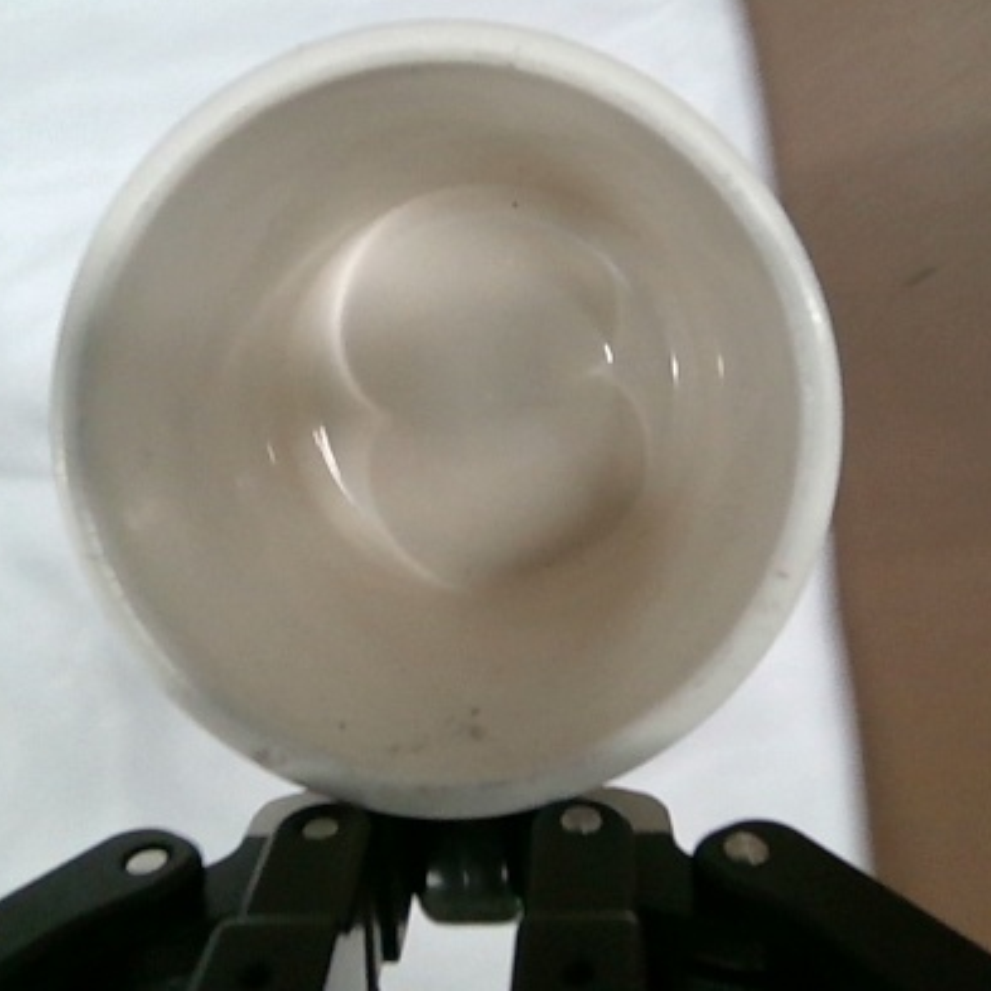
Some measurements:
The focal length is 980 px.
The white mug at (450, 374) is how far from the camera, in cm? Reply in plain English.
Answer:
The camera is separated from the white mug at (450, 374) by 18.1 centimetres.
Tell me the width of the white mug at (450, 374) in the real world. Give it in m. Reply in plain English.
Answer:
Width-wise, the white mug at (450, 374) comes in at 0.094 metres.
